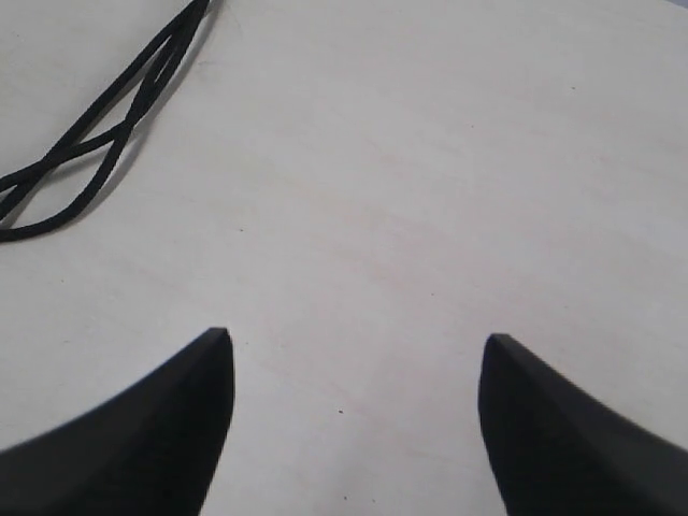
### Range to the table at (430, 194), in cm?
about 33.7 centimeters

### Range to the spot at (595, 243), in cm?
about 33.4 centimeters

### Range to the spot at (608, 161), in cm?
about 36.8 centimeters

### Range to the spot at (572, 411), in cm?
about 8.4 centimeters

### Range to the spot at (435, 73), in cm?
about 38.9 centimeters

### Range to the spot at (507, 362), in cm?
about 10.2 centimeters

